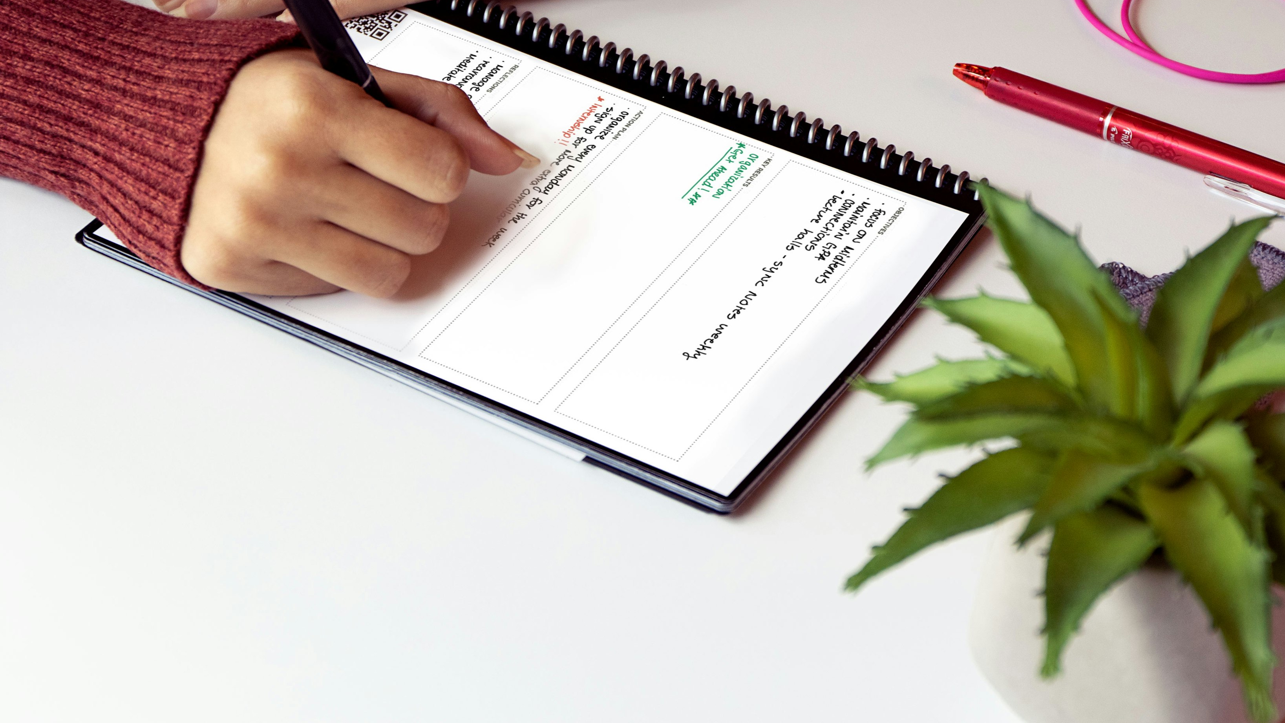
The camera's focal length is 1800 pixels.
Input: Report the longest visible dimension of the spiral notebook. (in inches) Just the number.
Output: 9.8
